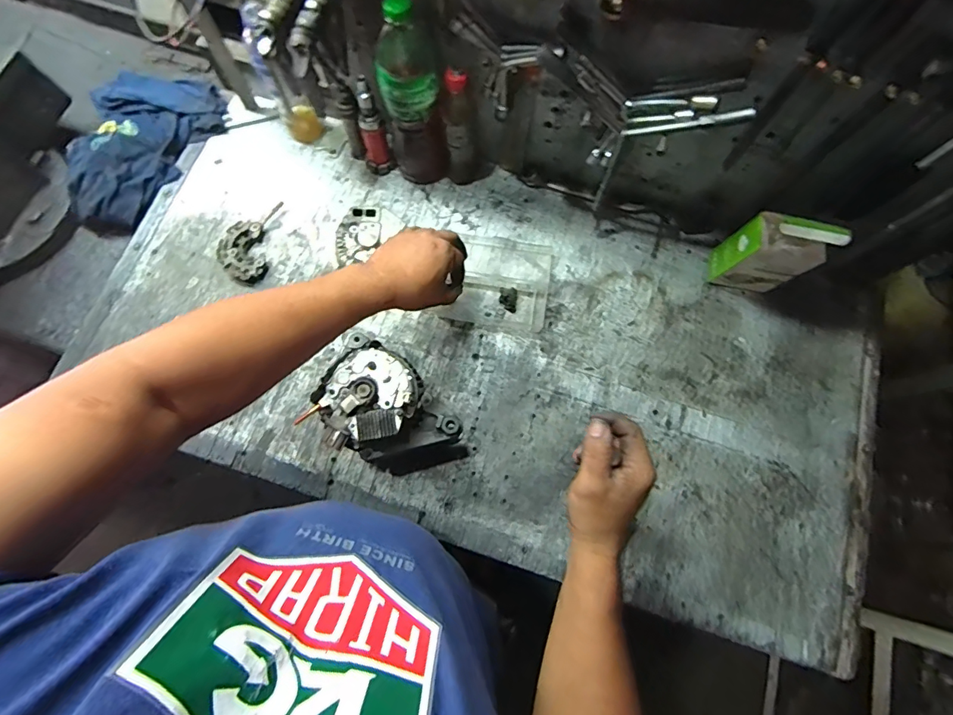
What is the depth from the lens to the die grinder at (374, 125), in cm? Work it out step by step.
Edge pixels: (359, 76), (383, 175)
Real size parallel to the image plane ~ 15.2 cm
Size in pixels = sqrt((383 - 359)**2 + (175 - 76)**2) = 102 px
Focal length ~ 460 px
Depth = focal length * real size / size in pixels = 460 * 15.2 / 102 = 68.5 cm
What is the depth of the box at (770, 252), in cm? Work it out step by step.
Edge pixels: (709, 283), (828, 223)
Real size parallel to the image plane ~ 18.4 cm
Size in pixels = sqrt((828 - 709)**2 + (283 - 223)**2) = 133 px
Depth = focal length * real size / size in pixels = 460 * 18.4 / 133 = 63.6 cm
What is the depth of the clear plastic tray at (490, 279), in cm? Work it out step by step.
Edge pixels: (431, 309), (542, 328)
Real size parallel to the image plane ~ 17.0 cm
Size in pixels = sqrt((542 - 431)**2 + (328 - 309)**2) = 113 px
Depth = focal length * real size / size in pixels = 460 * 17.0 / 113 = 69.2 cm
